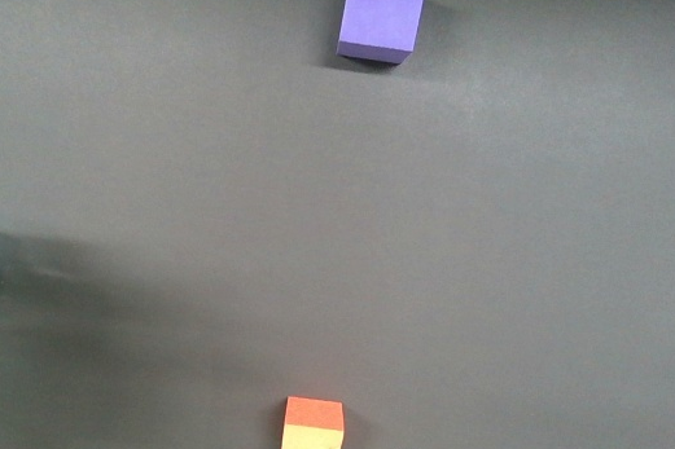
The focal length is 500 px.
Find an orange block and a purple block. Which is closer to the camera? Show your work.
Orange block: pixel (314, 421), depth: about 51.2 cm
Purple block: pixel (380, 20), depth: about 40.7 cm
Depths: 40.7 < 51.2
Closer to the camera: purple block
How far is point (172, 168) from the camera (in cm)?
50.5
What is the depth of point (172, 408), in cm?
57.3
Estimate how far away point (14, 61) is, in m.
0.492
